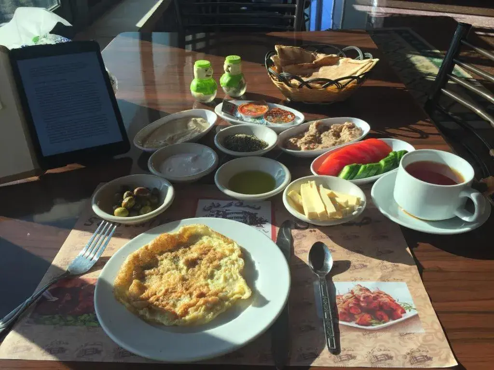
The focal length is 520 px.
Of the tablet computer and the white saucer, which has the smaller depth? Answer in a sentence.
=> Looking at the tablet computer and the white saucer, the camera sits closer to the white saucer.
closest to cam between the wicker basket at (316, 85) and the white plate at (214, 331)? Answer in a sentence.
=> The nearer to the camera, of the wicker basket at (316, 85) and the white plate at (214, 331), is the white plate.
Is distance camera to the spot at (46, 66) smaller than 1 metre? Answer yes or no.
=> Yes
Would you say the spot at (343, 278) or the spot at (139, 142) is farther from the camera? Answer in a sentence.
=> In this photo, of the spot at (343, 278) and the spot at (139, 142), the more distant one is the spot at (139, 142).
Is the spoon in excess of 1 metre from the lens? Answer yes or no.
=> No
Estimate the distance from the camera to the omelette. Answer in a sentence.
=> The distance between the lens and the omelette is 0.611 metres.
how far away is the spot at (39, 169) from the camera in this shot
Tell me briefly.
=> The depth of the spot at (39, 169) is 0.792 metres.
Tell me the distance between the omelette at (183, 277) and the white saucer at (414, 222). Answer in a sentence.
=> The distance from the omelette at (183, 277) to the white saucer at (414, 222) is 0.308 metres.
